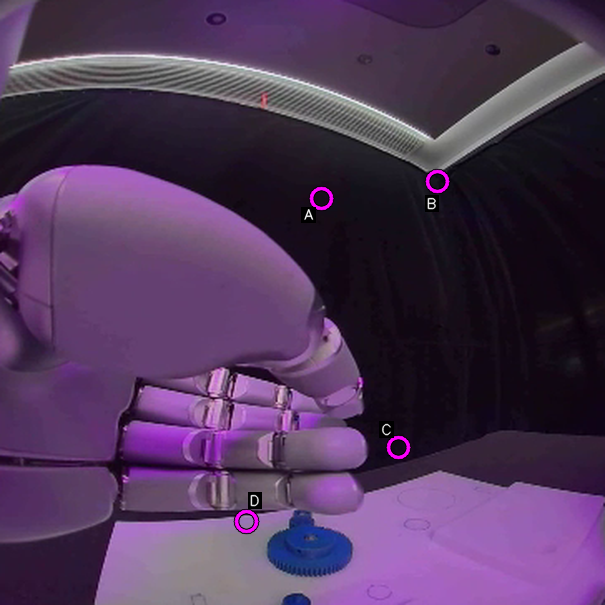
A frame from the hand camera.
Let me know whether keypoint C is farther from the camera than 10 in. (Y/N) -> Y.
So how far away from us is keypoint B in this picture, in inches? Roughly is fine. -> 62
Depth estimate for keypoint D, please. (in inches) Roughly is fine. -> 7
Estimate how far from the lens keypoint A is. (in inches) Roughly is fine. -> 41
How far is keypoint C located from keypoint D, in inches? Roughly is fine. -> 25
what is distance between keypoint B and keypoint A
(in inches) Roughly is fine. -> 41
